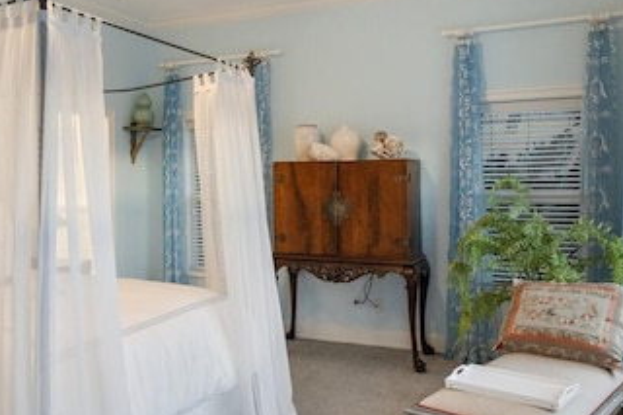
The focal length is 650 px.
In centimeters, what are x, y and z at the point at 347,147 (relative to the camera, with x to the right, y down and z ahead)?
(27, -48, 520)

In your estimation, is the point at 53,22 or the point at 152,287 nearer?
the point at 53,22

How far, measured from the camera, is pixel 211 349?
297 cm

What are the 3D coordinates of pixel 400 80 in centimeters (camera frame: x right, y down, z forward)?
(69, -102, 529)

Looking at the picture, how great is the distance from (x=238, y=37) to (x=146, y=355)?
12.8 feet

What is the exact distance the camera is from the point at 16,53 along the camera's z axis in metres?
2.03

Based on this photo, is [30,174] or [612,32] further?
[612,32]

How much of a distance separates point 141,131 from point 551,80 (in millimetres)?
3448

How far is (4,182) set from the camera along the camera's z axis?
2.01 m

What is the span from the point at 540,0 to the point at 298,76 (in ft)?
6.34

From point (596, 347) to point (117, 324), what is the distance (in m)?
2.42

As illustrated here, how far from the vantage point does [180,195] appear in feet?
19.0

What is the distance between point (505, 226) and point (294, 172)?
5.53 feet

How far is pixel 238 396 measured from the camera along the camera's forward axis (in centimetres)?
324

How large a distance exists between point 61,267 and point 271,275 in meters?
1.41

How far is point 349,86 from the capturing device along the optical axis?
5440mm

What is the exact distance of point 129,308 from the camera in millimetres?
2867

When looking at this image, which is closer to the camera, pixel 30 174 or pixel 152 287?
pixel 30 174

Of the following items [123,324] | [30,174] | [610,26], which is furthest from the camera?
[610,26]

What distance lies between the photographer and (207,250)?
10.7 feet

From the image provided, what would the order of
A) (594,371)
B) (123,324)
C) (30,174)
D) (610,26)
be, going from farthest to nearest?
1. (610,26)
2. (594,371)
3. (123,324)
4. (30,174)

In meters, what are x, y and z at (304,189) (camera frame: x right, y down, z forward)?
(-0.07, -0.14, 5.12)

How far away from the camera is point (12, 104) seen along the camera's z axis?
202cm
